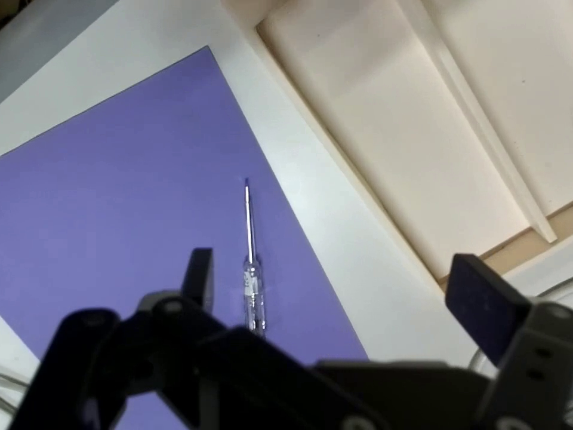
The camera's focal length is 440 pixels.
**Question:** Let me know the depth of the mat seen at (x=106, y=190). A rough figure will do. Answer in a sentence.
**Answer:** The distance between the lens and the mat seen at (x=106, y=190) is 32cm.

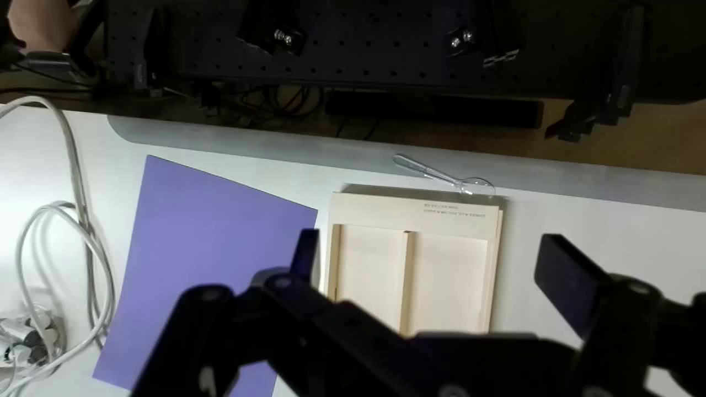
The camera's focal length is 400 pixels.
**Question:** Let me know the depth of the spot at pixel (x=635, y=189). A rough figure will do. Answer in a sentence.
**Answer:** The distance between the lens and the spot at pixel (x=635, y=189) is 40cm.

